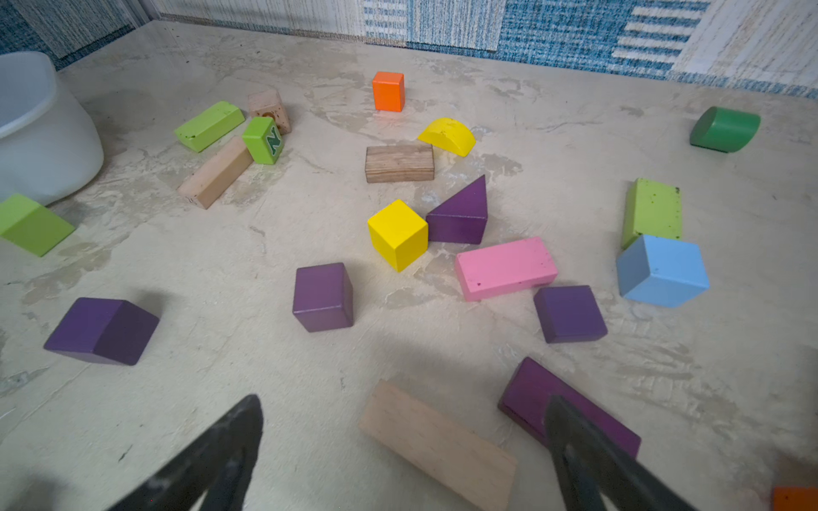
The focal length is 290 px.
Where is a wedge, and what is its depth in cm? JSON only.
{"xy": [462, 214], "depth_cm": 19.6}
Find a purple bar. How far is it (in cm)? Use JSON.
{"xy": [531, 388], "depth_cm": 15.1}
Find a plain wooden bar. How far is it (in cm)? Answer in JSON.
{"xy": [439, 443], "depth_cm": 14.0}
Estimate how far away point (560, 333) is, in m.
0.166
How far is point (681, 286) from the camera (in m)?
0.166
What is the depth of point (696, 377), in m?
0.164
